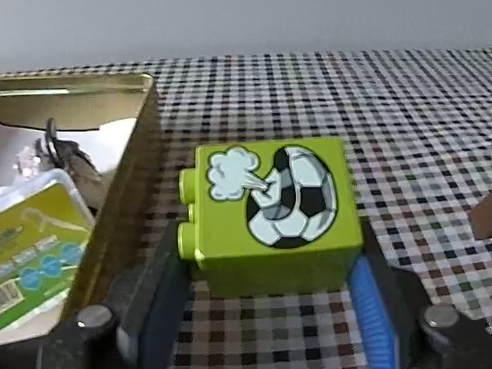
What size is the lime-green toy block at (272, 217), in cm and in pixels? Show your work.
Real size ≈ 4.2 cm
Edges: (179, 224), (357, 211)
Size in the image = √((357 − 179)² + (224 − 211)²) = 178 px
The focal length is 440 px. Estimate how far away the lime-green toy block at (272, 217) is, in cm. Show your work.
Depth = focal length × real size / size in the image = 440 × 4.2 / 178 = 10.4 cm
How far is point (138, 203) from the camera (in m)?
0.226
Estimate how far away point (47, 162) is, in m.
0.203
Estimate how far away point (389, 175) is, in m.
0.284
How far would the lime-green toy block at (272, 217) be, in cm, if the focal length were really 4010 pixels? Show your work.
Depth = focal length × real size / size in the image = 4010 × 4.2 / 178 = 94.6 cm
